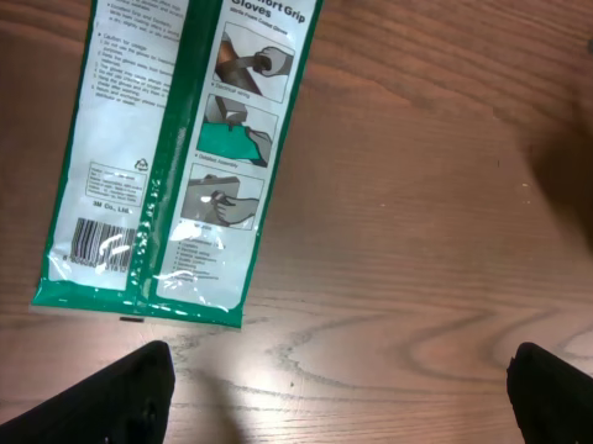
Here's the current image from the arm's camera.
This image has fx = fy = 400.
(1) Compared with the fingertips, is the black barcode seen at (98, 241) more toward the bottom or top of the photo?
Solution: top
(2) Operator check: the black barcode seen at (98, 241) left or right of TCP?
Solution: left
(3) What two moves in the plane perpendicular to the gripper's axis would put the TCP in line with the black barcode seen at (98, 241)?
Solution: left: 15.9 cm, down: 5.5 cm
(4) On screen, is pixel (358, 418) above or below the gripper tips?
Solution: below
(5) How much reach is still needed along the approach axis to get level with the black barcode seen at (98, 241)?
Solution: ~16.1 cm
